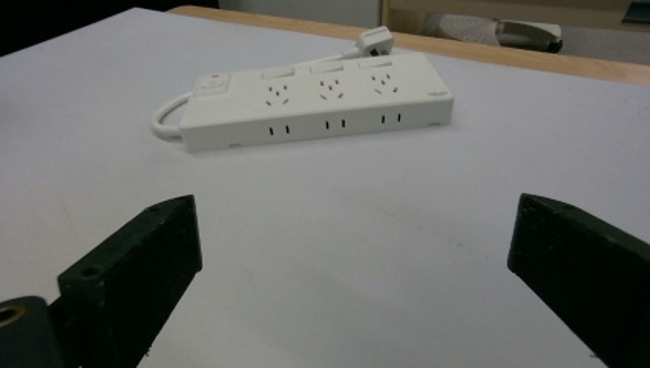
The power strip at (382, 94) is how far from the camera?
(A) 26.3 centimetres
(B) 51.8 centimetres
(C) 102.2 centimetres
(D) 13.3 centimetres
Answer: A
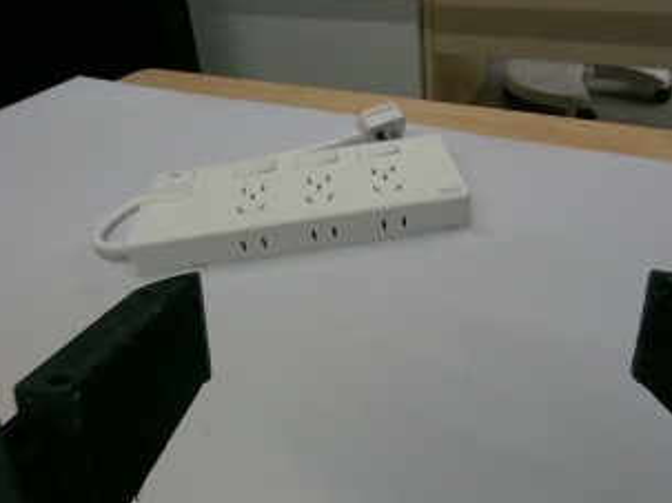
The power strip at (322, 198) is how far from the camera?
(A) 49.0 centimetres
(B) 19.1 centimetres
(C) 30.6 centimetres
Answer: C
